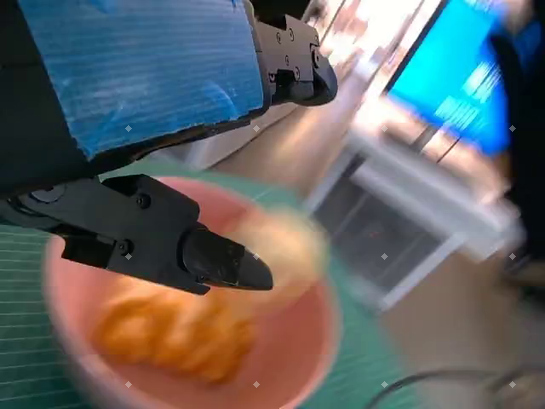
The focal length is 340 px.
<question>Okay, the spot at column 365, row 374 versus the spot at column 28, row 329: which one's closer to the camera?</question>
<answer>the spot at column 28, row 329</answer>
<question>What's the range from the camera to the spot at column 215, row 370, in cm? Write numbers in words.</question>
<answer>twenty-four centimetres</answer>
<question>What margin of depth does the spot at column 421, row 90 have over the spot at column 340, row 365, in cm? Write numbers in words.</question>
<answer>sixty-nine centimetres</answer>
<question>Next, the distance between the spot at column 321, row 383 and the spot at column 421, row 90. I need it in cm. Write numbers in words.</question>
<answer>one hundred centimetres</answer>
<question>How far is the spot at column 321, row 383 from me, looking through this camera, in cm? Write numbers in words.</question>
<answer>thirty-two centimetres</answer>
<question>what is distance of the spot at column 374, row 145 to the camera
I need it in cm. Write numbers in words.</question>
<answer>one hundred six centimetres</answer>
